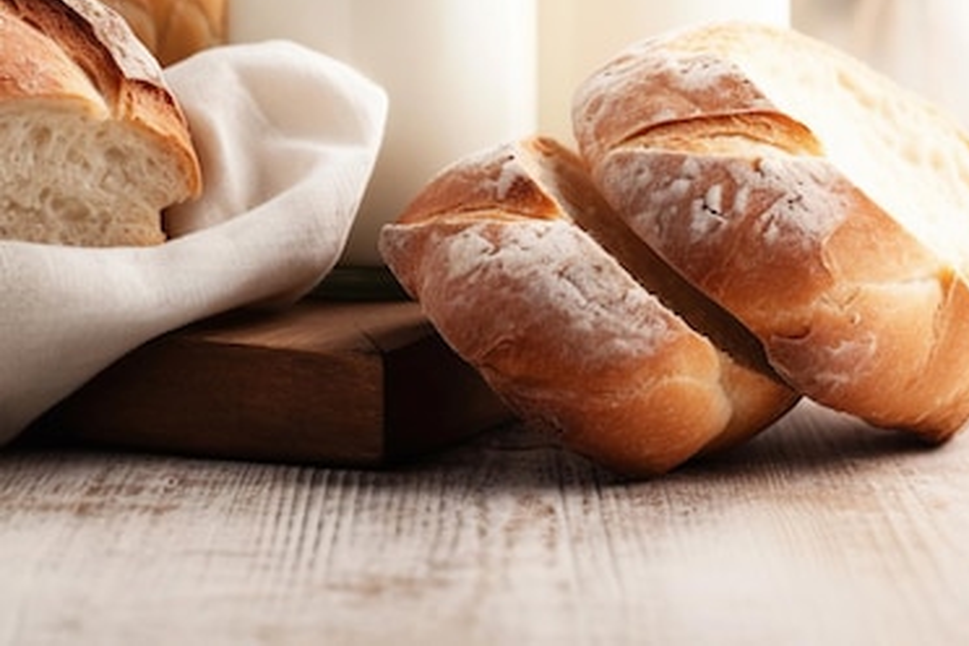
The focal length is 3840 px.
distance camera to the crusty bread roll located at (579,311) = 84.4 centimetres.
